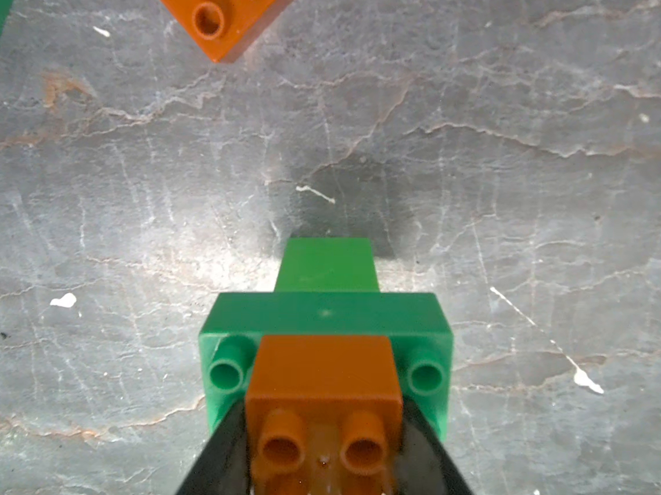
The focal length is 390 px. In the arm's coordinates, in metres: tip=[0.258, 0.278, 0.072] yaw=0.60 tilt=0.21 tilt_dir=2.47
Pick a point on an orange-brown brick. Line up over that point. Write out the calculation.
Orange-brown brick: at (324, 402)
Where the gripper would land: (325, 416)
Offset right in the picture ≈ 0.001 m
Offset up in the picture ≈ 0.015 m
Picture right, in the arm's axes = (cos(yaw), sin(yaw)) = (cos(0.60), sin(0.60)) = (0.825, 0.565)
Picture up, in the arm's axes = (-sin(yaw), cos(yaw)) = (-0.565, 0.825)
Move = offset right × picture right + offset up × picture up = 0.001 × (0.825, 0.565) + 0.015 × (-0.565, 0.825) = (-0.008, 0.013) m
New position = tip + move = (0.258, 0.278) + (-0.008, 0.013) = (0.250, 0.291) m
Length of the move = √((-0.008)² + 0.013²) = 0.015 m
Lined up before moving (within 0.02 m)? 0.015 < 0.02, so yes
